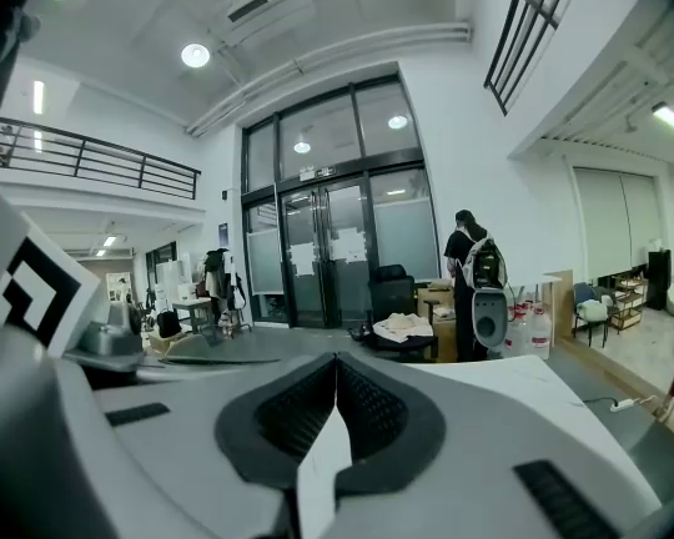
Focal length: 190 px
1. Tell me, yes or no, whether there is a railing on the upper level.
Yes, there is.
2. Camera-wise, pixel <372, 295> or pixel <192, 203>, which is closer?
pixel <372, 295>
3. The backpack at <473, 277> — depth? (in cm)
134
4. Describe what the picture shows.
A wide-angle view over a grey gripper shows a white-walled room with tall glass doors, an office chair with cloth on it, and a person in dark clothes wearing a backpack.
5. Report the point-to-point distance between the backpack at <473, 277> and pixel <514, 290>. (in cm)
96
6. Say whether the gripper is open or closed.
The gripper is closed.
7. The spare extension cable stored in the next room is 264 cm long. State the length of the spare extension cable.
The spare extension cable is 264 cm long.
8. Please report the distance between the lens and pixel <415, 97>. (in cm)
209
